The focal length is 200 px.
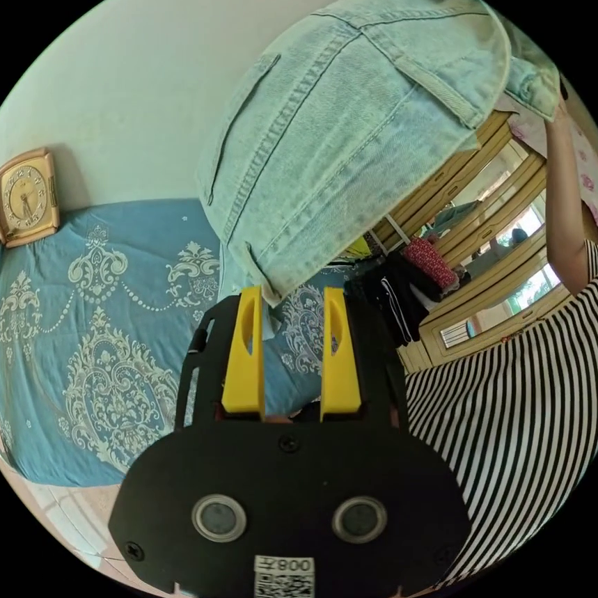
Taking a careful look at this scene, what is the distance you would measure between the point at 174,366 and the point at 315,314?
2.796 ft

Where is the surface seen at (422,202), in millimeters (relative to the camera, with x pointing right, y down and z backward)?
(1511, -1154, -1935)

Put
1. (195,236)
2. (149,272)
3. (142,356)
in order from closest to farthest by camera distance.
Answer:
(142,356)
(149,272)
(195,236)

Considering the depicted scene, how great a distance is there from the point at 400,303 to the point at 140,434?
1.719 m

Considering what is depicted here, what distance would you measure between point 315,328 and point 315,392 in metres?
0.378

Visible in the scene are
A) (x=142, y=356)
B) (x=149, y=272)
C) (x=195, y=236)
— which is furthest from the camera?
(x=195, y=236)

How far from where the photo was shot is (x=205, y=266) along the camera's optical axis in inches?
40.06

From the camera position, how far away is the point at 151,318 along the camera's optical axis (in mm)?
772

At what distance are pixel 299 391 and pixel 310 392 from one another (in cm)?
6.9

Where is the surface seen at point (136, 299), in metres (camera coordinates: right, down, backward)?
(-0.795, 0.006, -0.757)

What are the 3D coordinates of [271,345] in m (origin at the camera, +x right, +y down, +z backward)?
(-0.142, 0.246, -1.012)

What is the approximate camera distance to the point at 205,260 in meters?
1.031

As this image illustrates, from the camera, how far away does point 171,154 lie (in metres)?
0.742

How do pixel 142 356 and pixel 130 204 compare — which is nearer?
pixel 142 356

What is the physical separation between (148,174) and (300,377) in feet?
4.733

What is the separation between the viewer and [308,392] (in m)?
1.003

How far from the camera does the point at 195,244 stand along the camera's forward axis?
1037 millimetres

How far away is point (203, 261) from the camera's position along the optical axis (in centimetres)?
102.7

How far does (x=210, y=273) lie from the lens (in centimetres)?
102.2

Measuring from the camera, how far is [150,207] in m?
0.957

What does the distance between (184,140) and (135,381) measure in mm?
1189

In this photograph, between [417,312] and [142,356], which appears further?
[417,312]
